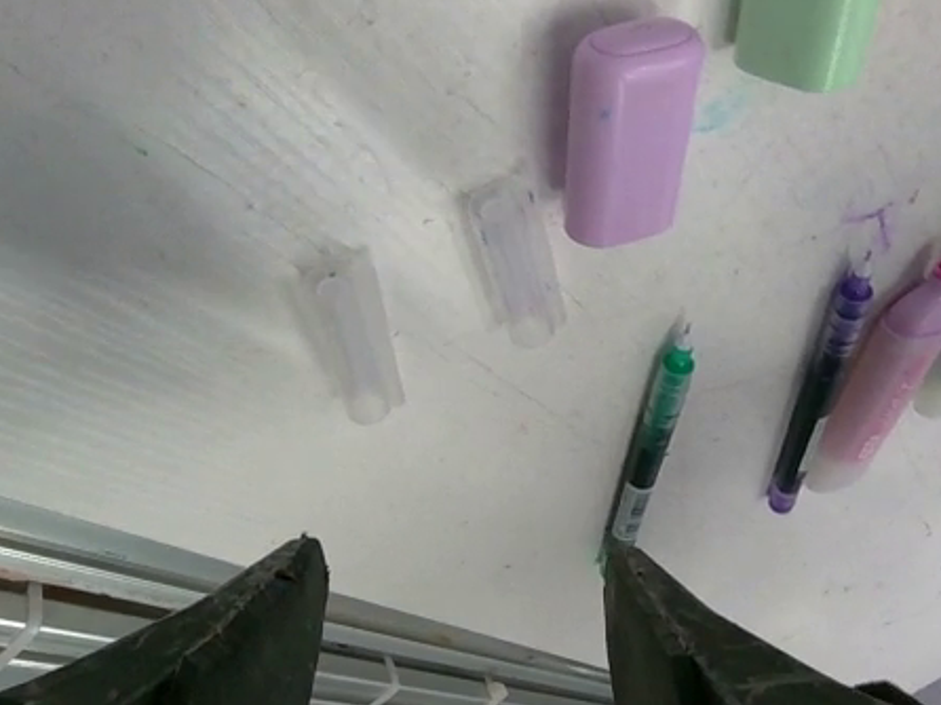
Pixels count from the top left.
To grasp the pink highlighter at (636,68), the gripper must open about 0.9 inches.
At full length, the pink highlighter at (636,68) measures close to 1.6 inches.
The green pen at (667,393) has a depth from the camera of 9.2 inches.
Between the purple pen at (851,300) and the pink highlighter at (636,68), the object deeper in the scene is the purple pen.
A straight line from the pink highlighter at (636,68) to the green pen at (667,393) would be 4.3 inches long.
